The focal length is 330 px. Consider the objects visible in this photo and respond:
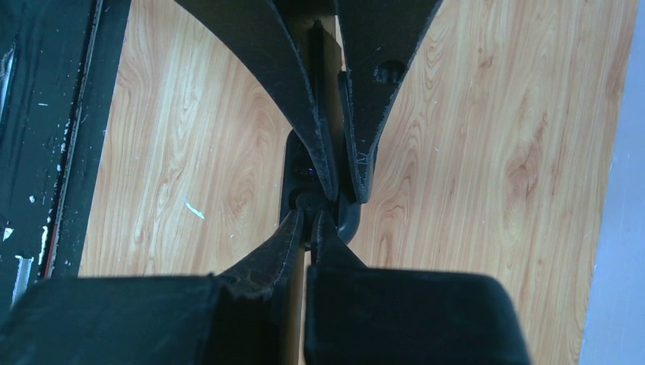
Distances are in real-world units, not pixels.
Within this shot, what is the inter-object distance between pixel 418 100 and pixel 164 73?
32.3 centimetres

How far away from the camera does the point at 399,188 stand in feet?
1.440

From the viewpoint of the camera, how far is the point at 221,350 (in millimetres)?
38

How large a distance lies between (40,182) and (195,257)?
18.8cm

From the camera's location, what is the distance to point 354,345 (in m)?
0.029

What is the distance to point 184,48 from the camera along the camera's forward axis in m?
0.386

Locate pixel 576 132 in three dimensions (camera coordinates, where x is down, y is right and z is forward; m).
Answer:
(-0.073, 0.391, 0.490)

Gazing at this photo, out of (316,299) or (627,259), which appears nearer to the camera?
(316,299)

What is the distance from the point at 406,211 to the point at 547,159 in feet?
0.775

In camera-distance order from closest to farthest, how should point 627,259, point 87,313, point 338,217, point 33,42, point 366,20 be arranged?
point 87,313
point 366,20
point 338,217
point 33,42
point 627,259

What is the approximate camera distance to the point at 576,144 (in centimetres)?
49.0

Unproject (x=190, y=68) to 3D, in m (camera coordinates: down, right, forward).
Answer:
(-0.133, -0.154, 0.388)

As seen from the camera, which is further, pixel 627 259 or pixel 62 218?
pixel 627 259

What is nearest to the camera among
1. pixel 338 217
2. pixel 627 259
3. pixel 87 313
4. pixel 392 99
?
pixel 87 313

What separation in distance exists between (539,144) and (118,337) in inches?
22.41

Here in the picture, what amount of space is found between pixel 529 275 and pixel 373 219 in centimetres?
25.8

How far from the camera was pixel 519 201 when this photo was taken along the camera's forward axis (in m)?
0.474

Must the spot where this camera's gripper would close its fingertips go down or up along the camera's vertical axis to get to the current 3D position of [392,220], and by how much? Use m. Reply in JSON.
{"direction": "down", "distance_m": 0.036}

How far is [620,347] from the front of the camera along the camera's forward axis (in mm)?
450

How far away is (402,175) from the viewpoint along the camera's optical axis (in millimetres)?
440

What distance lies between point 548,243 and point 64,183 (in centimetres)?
64.8

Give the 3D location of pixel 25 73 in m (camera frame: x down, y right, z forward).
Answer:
(-0.118, -0.323, 0.356)

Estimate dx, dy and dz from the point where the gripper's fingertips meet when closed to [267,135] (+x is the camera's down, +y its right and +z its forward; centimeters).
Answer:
(-7.4, -5.8, 25.6)

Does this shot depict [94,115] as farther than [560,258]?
No

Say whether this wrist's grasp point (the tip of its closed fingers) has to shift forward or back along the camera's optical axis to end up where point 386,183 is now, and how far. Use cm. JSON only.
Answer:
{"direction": "forward", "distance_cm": 28.6}

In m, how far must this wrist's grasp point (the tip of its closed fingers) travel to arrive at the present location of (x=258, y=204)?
0.265

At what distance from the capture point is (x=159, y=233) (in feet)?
1.260
